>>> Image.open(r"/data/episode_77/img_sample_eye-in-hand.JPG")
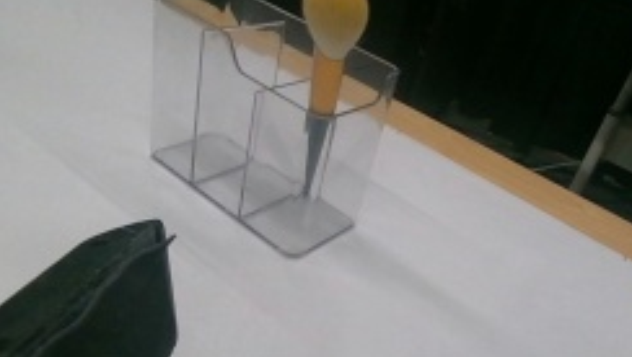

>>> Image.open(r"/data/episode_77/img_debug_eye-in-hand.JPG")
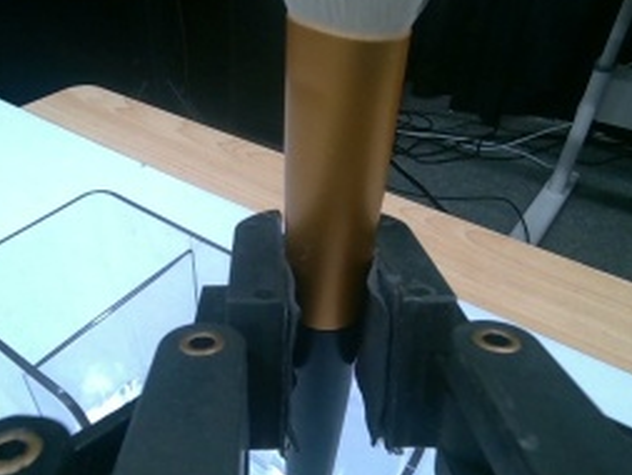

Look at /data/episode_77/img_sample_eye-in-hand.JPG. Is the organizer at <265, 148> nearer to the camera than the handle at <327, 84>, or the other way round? The handle
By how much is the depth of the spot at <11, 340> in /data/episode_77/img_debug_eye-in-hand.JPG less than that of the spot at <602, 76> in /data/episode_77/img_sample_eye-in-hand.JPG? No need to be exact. 171 centimeters
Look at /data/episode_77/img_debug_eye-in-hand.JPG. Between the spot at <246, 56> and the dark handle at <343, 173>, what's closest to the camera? The dark handle at <343, 173>
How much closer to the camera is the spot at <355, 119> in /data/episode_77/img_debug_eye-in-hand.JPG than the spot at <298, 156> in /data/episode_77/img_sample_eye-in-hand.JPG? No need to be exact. 21 centimeters
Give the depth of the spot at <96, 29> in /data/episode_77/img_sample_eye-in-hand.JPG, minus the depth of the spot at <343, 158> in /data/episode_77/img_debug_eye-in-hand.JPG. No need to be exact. 44 centimeters
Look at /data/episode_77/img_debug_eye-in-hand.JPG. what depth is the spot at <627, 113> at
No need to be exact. 144 centimeters
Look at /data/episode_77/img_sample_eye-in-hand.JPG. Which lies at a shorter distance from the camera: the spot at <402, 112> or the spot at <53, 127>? The spot at <53, 127>
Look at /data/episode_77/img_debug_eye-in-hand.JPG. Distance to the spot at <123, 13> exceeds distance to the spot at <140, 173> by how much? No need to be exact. 93 centimeters
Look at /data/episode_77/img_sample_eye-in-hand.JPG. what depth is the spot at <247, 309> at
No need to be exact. 27 centimeters
